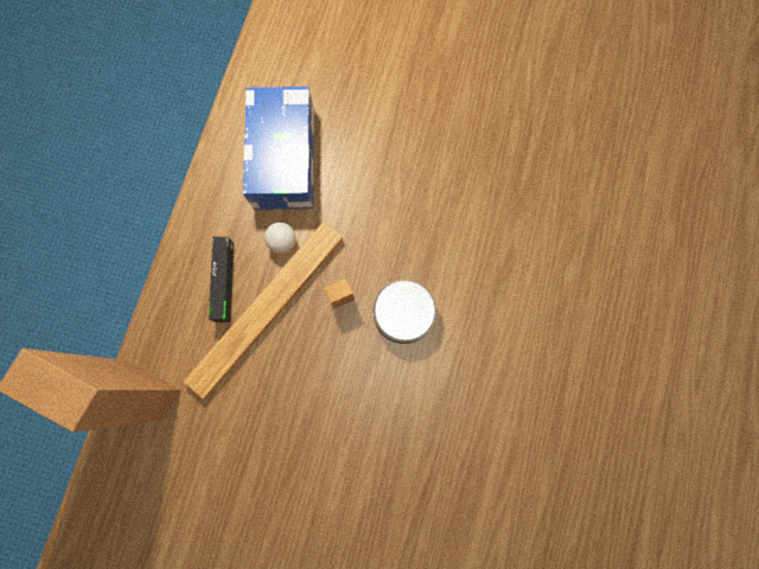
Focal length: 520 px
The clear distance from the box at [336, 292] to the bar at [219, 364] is 3.5 centimeters.
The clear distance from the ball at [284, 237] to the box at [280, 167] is 2.8 centimeters.
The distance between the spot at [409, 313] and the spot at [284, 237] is 19.8 centimeters.
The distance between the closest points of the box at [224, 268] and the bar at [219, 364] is 0.9 centimeters.
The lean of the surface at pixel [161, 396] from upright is 0°.
